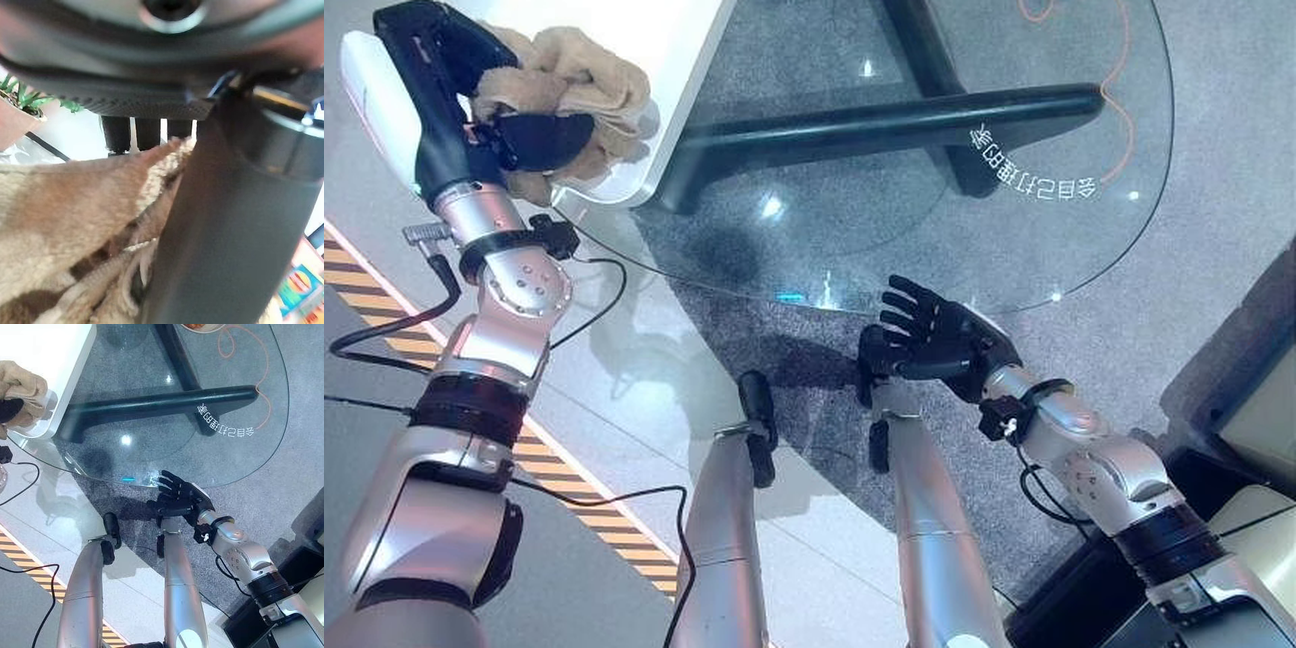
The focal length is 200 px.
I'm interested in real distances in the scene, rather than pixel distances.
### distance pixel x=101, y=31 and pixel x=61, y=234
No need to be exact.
3 inches

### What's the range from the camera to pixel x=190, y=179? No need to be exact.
3 inches

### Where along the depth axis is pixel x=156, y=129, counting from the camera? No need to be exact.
5 inches

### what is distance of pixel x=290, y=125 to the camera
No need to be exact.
2 inches

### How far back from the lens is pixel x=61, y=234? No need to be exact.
3 inches

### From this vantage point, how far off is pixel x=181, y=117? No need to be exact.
3 inches

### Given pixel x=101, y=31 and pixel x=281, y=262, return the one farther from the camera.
pixel x=281, y=262

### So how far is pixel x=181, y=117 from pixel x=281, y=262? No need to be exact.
2 inches

